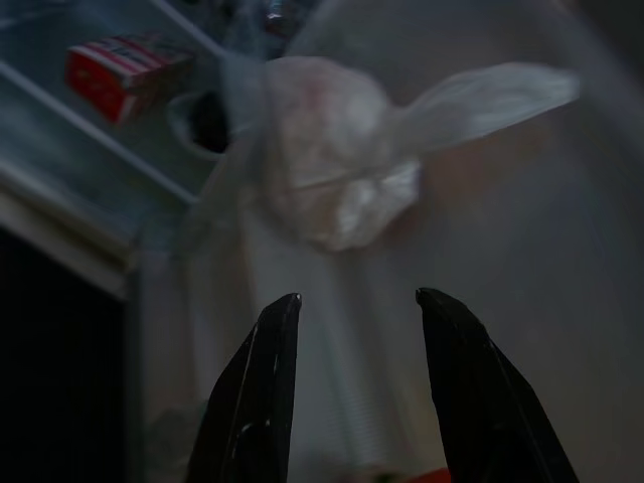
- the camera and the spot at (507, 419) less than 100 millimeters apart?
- Yes.
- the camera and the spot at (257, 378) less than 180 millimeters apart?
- Yes.
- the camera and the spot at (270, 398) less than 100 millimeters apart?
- Yes.
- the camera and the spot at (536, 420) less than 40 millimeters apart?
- No.
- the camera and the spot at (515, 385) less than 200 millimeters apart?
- Yes.
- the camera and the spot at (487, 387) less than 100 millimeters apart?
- Yes.
